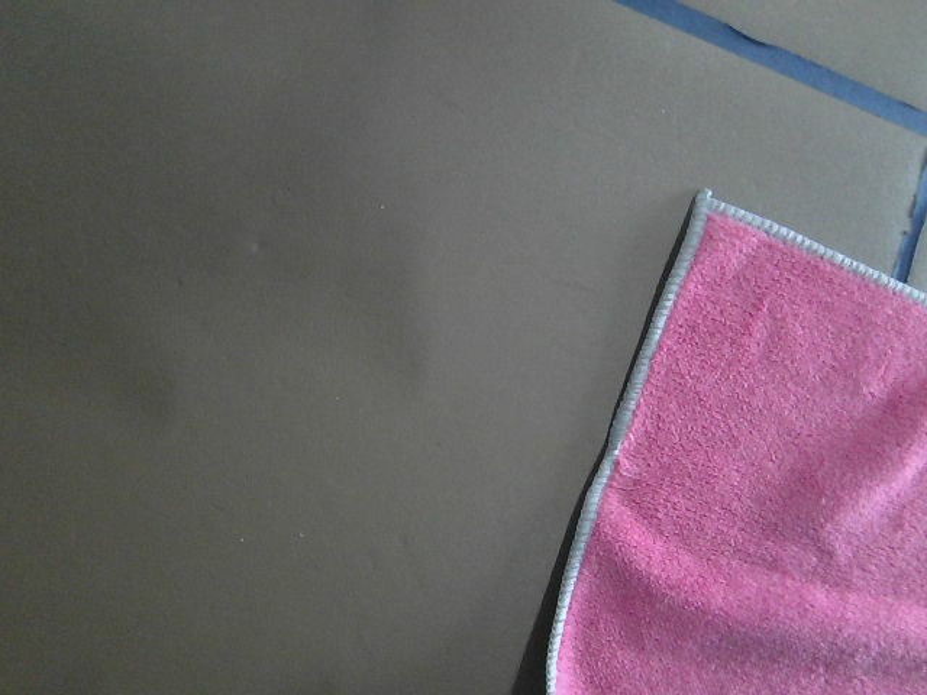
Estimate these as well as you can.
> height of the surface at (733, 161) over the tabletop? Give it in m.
It's 0.000 m up.
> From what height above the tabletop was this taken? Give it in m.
It's 0.254 m up.
